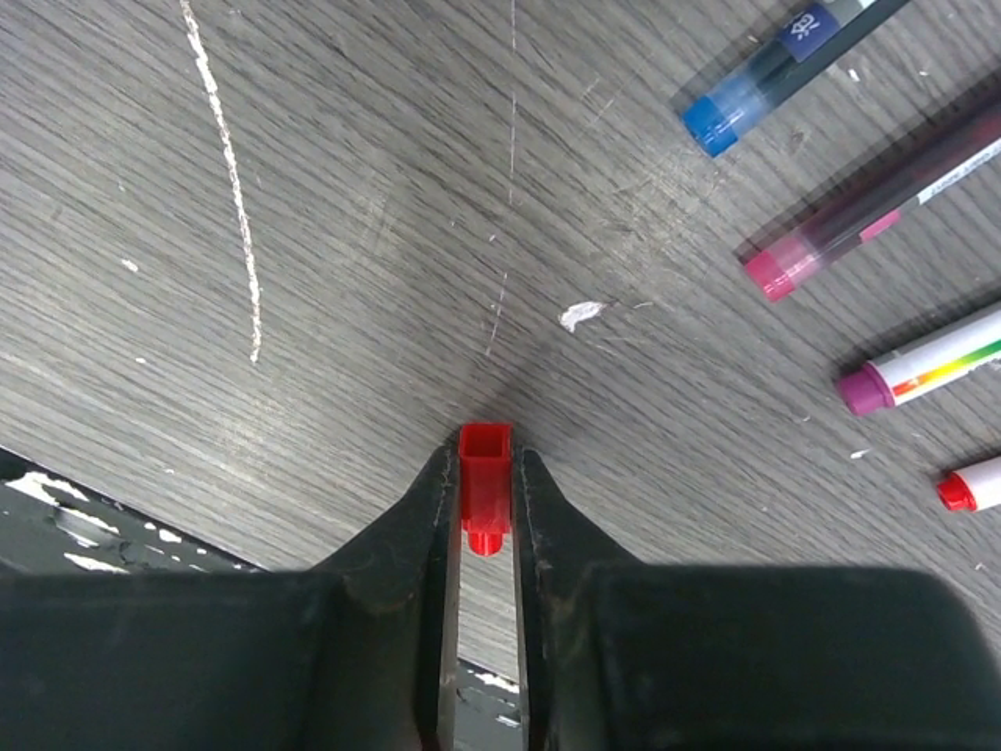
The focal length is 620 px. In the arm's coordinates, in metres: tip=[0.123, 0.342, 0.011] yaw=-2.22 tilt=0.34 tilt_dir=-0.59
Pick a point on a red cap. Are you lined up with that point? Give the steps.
Red cap: at (485, 441)
Where the gripper would land: (483, 456)
Gap right in the picture ≈ 0.000 m
Gap up in the picture ≈ 0.008 m
Picture right, in the arm's axes = (cos(yaw), sin(yaw)) = (cos(-2.22), sin(-2.22)) = (-0.605, -0.797)
Picture up, in the arm's axes = (-sin(yaw), cos(yaw)) = (0.797, -0.605)
Move = gap right × picture right + gap up × picture up = 0.000 × (-0.605, -0.797) + 0.008 × (0.797, -0.605) = (0.006, -0.005) m
Goal = tip + move = (0.123, 0.342) + (0.006, -0.005) = (0.129, 0.337) m
Distance to move = √(0.006² + (-0.005)²) = 0.008 m
Lined up (within 0.02 m)? 0.008 < 0.02, so yes
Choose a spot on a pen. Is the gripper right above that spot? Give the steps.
Pen: at (818, 35)
Where the gripper would land: (483, 456)
Gap right in the picture ≈ 0.052 m
Gap up in the picture ≈ 0.090 m
Picture right, in the arm's axes = (cos(yaw), sin(yaw)) = (cos(-2.22), sin(-2.22)) = (-0.605, -0.797)
Picture up, in the arm's axes = (-sin(yaw), cos(yaw)) = (0.797, -0.605)
Move = gap right × picture right + gap up × picture up = 0.052 × (-0.605, -0.797) + 0.090 × (0.797, -0.605) = (0.040, -0.096) m
Goal = tip + move = (0.123, 0.342) + (0.040, -0.096) = (0.163, 0.246) m
Distance to move = √(0.040² + (-0.096)²) = 0.104 m
Lined up (within 0.02 m)? 0.104 ≥ 0.02, so no
